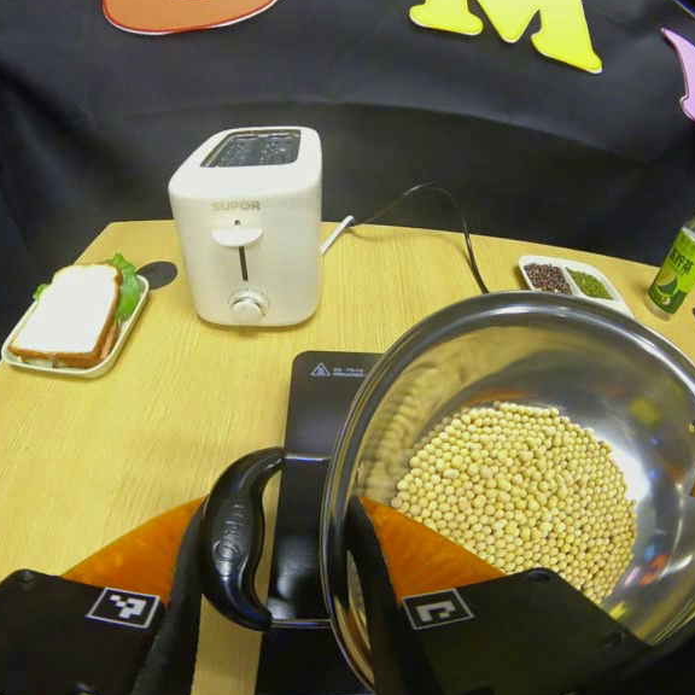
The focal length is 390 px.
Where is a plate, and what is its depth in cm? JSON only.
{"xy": [10, 358], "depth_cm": 29.9}
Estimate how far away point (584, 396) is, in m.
0.20
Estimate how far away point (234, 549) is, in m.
0.11
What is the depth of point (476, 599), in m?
0.06
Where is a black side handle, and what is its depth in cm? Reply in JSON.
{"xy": [234, 509], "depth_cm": 11.9}
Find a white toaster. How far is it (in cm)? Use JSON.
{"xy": [245, 186], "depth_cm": 25.4}
